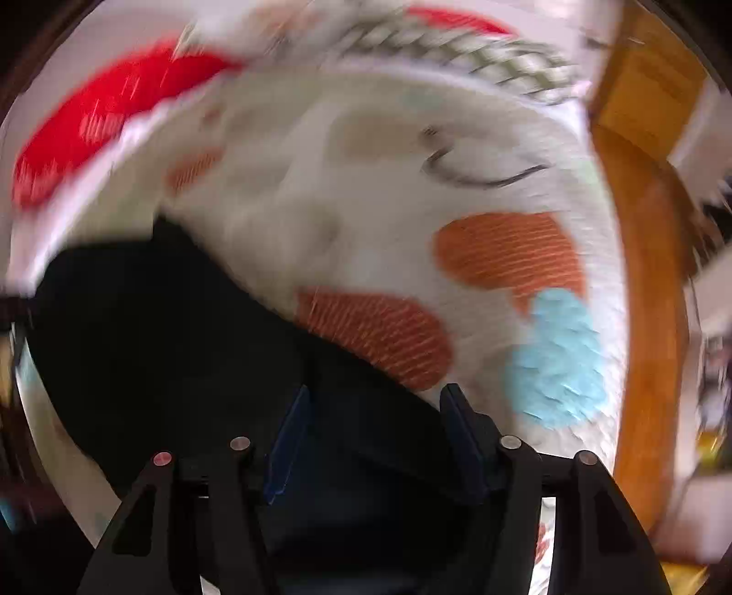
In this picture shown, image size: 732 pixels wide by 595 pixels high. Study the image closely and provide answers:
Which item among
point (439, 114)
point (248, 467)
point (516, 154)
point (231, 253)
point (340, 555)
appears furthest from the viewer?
point (439, 114)

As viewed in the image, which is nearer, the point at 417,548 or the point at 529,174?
the point at 417,548

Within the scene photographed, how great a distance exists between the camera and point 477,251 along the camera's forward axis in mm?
168

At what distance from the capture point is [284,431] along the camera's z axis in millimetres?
83

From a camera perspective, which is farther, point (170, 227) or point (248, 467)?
point (170, 227)

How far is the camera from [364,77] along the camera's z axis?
30.8 centimetres

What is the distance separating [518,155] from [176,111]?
551 millimetres

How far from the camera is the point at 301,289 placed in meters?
0.166

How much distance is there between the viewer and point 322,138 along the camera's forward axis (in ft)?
0.765

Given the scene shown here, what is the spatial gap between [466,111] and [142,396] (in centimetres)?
40.7

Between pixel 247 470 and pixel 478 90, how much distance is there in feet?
1.533

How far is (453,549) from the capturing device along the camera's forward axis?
0.106 m

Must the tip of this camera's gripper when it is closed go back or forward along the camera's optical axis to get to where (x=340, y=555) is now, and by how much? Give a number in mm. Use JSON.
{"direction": "back", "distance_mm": 24}

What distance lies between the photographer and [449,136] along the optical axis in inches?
8.77

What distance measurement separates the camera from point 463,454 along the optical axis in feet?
0.268

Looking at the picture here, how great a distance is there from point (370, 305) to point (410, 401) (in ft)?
0.188

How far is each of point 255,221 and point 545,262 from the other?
210 millimetres

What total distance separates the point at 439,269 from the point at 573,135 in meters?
0.327

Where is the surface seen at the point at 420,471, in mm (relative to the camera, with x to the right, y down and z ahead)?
(24, 77, 124)

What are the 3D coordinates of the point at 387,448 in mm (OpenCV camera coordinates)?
(7, 65, 129)

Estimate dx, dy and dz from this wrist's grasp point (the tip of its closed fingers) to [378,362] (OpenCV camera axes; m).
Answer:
(0.002, -0.012, 0.018)

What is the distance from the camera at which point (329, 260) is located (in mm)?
172

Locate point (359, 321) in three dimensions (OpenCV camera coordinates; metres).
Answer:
(-0.007, 0.003, 0.156)

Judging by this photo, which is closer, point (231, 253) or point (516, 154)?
point (231, 253)

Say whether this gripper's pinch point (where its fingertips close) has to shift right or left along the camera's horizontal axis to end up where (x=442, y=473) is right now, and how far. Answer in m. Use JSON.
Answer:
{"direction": "right", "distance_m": 0.033}

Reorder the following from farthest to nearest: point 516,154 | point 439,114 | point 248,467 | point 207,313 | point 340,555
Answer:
1. point 439,114
2. point 516,154
3. point 207,313
4. point 340,555
5. point 248,467

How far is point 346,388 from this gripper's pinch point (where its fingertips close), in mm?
20
